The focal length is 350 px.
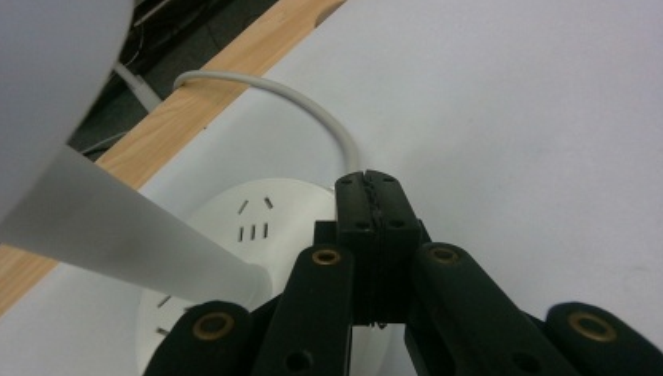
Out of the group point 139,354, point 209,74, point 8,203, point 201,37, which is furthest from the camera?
point 201,37

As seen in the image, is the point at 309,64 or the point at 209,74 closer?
the point at 309,64

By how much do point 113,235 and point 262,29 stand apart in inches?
11.71

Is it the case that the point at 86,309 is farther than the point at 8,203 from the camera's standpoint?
Yes

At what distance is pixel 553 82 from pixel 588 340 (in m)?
0.18

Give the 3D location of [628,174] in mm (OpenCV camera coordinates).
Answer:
(134, -6, 154)

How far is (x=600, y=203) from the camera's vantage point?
6.00 inches

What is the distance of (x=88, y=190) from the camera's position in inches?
2.97

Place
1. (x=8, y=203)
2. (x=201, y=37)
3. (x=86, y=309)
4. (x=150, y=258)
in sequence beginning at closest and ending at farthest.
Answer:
1. (x=8, y=203)
2. (x=150, y=258)
3. (x=86, y=309)
4. (x=201, y=37)

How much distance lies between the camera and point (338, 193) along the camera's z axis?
96 millimetres

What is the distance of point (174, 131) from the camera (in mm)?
298

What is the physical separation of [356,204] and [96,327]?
0.657 feet

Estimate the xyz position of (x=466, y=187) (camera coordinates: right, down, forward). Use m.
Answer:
(0.068, 0.000, 0.175)

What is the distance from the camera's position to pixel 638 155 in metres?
0.16

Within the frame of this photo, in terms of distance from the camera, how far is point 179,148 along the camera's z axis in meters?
0.28

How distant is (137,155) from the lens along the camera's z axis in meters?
0.30

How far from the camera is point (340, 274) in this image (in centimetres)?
6.7

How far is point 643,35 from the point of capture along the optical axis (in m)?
0.18

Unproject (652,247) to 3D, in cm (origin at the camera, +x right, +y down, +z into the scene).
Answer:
(13.0, 2.4, 13.9)

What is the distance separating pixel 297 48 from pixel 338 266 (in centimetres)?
23.7

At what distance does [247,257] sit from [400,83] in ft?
0.47

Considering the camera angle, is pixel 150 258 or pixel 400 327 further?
pixel 400 327

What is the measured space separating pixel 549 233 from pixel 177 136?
0.27 m
